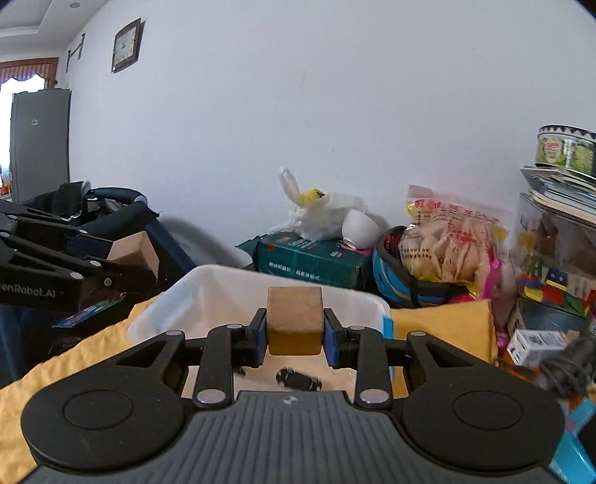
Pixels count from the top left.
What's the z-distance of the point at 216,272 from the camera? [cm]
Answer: 37.0
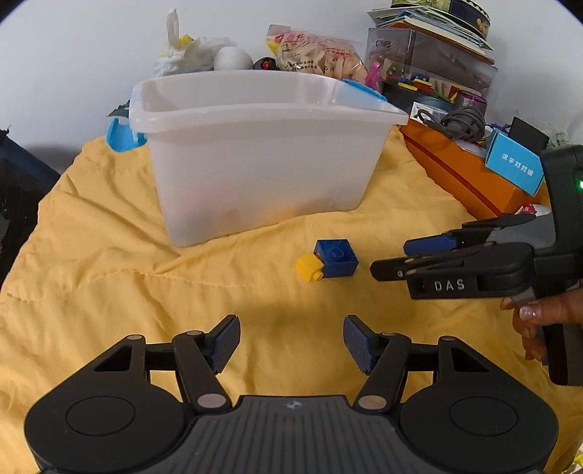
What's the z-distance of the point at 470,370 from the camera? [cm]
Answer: 7.1
